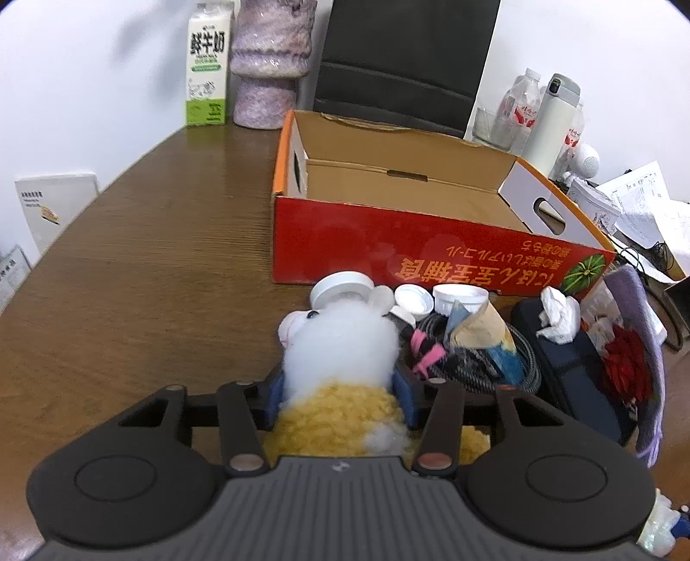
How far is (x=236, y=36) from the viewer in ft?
1.215

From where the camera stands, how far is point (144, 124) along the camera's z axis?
0.547m

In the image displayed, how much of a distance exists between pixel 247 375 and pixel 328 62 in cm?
45.9

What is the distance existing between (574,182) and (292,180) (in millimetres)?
534

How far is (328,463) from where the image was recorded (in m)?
0.059

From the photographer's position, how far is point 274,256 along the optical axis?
0.210 m

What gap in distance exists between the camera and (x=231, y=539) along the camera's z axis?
0.037 metres

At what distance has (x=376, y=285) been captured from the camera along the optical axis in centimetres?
23.6

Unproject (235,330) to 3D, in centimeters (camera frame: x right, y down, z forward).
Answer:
(-6.8, 2.6, 19.6)

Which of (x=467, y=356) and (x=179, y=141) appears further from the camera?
(x=179, y=141)

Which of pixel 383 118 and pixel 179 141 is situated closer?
pixel 179 141

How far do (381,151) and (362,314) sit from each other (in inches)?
12.26

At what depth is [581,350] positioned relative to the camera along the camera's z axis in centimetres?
19.1

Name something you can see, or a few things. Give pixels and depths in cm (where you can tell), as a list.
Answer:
- milk carton (207,65): 40.1 cm
- open red cardboard box (431,242): 21.2 cm
- dark pouch (574,376): 17.5 cm
- coiled cable (475,367)

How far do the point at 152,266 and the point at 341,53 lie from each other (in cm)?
40.9

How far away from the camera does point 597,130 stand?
504 mm

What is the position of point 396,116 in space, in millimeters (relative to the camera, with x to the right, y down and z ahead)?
(87, -278, 461)
